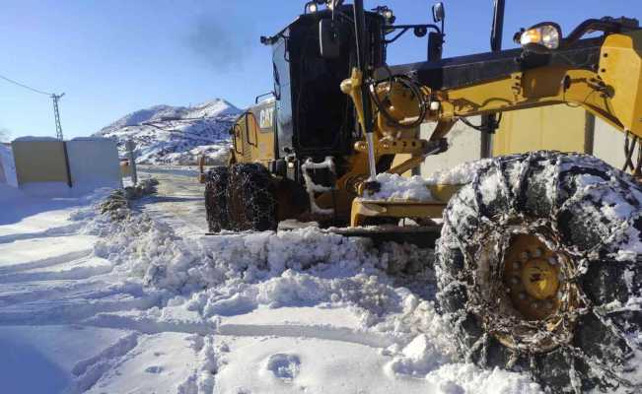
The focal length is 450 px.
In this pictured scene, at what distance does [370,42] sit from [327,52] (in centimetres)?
187

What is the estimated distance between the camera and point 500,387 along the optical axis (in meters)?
1.91

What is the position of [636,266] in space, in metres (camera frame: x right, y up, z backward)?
(1.13, -0.25, -1.60)

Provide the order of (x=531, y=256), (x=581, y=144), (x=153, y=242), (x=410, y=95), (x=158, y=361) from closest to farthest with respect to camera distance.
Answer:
(x=531, y=256)
(x=158, y=361)
(x=410, y=95)
(x=153, y=242)
(x=581, y=144)

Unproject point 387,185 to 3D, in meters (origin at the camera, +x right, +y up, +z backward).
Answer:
(0.54, 0.09, -3.66)

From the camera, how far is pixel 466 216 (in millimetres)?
2207

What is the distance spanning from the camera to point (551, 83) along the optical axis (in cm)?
244

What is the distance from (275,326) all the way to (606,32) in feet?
8.08

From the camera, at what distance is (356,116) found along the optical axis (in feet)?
17.2

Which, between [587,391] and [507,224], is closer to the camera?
[587,391]

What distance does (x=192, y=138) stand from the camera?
77000 mm

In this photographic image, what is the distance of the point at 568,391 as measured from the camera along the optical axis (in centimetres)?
178

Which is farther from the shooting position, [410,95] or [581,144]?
[581,144]

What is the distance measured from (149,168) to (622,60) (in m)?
34.8

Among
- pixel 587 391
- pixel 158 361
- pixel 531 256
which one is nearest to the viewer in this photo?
pixel 587 391

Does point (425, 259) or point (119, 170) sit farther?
point (119, 170)

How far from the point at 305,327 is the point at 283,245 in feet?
3.78

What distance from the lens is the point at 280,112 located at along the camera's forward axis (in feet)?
19.3

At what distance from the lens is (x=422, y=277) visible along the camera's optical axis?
152 inches

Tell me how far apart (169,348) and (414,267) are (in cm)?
222

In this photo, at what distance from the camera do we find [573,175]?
1831 mm

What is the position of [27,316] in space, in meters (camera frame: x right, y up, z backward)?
(-2.00, -0.81, -3.03)

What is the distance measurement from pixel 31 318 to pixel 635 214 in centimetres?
348
